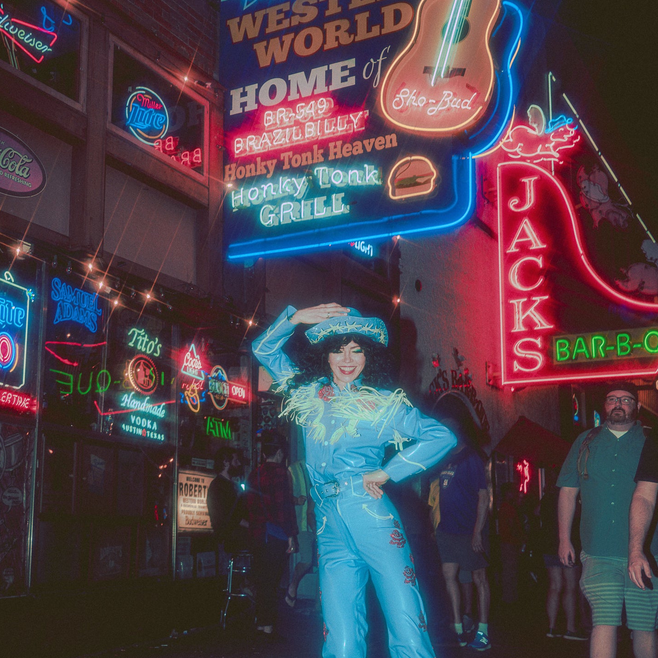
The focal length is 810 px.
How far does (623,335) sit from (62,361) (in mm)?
9175

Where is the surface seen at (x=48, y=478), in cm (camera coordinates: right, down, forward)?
(-234, 125, 675)

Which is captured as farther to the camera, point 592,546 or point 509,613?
point 509,613

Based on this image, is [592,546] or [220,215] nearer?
[592,546]

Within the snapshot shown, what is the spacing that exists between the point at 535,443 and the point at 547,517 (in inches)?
265

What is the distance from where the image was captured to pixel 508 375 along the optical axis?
13.3 metres

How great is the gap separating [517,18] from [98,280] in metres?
4.91

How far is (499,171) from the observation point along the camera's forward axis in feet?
49.4

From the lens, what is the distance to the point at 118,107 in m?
8.20

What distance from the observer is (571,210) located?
15.2 metres

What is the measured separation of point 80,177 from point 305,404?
4.43 metres

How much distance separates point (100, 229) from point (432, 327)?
8.34 metres

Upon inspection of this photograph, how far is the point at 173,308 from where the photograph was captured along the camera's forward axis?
332 inches

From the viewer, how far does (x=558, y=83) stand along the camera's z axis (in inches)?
793

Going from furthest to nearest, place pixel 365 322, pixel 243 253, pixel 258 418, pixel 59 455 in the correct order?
1. pixel 258 418
2. pixel 243 253
3. pixel 59 455
4. pixel 365 322

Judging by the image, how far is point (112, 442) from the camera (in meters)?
7.57

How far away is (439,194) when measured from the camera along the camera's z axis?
752 centimetres

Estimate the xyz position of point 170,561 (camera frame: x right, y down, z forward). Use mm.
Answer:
(-1584, 2322, 8068)

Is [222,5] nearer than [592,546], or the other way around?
[592,546]

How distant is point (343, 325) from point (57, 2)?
16.9 ft

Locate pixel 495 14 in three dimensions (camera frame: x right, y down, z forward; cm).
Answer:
(165, -312, 801)

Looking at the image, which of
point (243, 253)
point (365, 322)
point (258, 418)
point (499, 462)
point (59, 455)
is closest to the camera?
point (365, 322)

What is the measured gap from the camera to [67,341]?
7116mm
